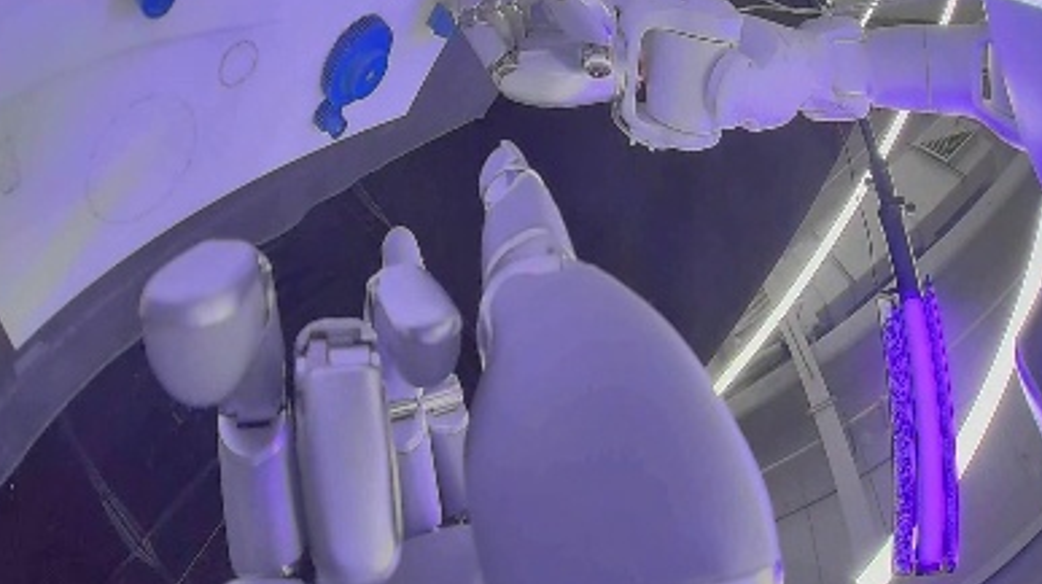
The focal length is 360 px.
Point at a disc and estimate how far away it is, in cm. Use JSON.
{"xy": [356, 65], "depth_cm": 21.6}
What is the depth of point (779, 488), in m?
2.091
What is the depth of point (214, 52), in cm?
12.0
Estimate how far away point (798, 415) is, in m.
2.140
